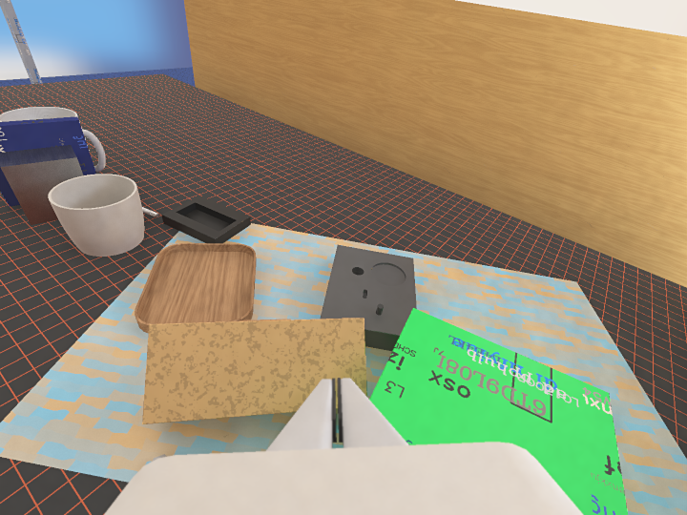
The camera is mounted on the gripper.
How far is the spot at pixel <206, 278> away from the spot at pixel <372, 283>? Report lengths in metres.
0.205 m.
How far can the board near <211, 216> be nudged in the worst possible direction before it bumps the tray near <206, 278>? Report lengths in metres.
0.008 m.
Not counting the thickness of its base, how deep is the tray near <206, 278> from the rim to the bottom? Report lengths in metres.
0.012 m.
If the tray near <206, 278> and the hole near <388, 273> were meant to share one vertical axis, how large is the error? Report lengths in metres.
0.225 m.
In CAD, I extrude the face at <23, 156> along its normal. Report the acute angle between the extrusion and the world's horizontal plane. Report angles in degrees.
90 deg.
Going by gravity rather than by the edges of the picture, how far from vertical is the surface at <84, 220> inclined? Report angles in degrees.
1 deg.
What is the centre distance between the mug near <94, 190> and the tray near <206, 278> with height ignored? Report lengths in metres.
0.163 m.
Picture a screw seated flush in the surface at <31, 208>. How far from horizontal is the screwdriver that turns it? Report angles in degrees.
0 deg.
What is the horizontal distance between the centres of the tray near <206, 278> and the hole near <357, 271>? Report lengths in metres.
0.187 m.
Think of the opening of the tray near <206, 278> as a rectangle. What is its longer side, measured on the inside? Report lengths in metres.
0.134 m.
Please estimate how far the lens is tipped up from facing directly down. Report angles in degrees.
52 deg.
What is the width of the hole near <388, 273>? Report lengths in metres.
0.045 m.
